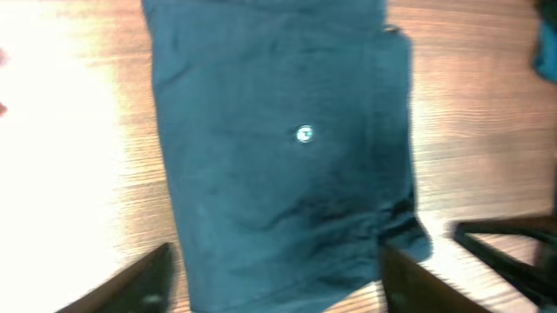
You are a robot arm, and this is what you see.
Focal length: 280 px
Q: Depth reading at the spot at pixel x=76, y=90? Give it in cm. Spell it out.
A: Twenty-two centimetres.
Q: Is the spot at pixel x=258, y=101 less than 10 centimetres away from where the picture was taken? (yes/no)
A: No.
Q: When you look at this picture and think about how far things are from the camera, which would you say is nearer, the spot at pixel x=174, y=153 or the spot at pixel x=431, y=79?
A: The spot at pixel x=174, y=153.
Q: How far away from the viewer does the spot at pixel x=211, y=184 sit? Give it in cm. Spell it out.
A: Twenty-four centimetres.
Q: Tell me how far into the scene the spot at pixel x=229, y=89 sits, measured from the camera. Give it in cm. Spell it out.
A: Twenty-four centimetres.
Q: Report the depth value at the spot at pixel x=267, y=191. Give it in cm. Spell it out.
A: Twenty-six centimetres.
